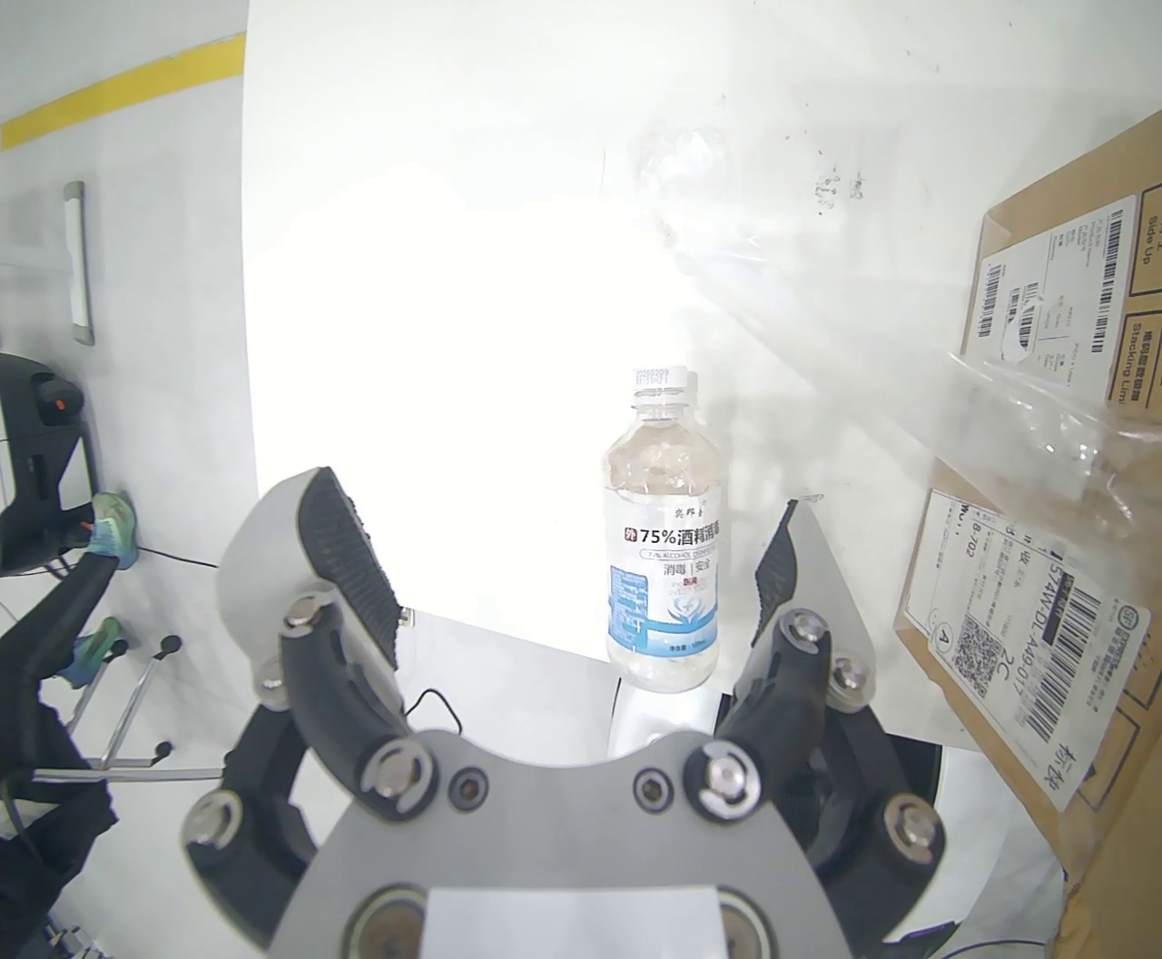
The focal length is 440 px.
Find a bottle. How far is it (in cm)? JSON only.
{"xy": [664, 470], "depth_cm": 21.9}
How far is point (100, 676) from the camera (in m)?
1.466
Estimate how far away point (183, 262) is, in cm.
109.8
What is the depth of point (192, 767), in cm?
164.3
